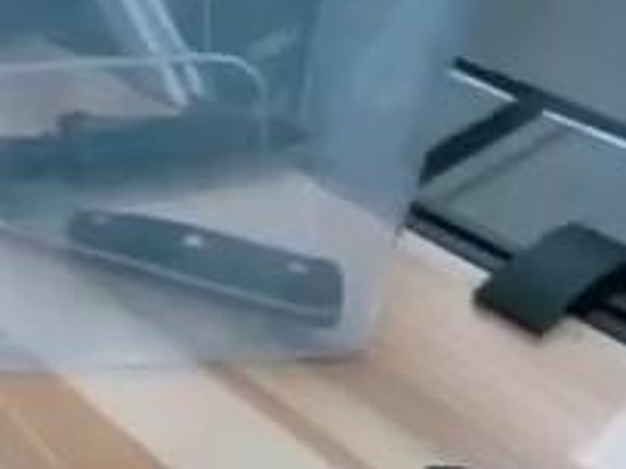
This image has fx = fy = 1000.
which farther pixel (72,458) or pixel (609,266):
pixel (609,266)
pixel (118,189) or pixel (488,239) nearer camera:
pixel (118,189)
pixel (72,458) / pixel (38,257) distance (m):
0.06
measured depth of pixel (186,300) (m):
0.30
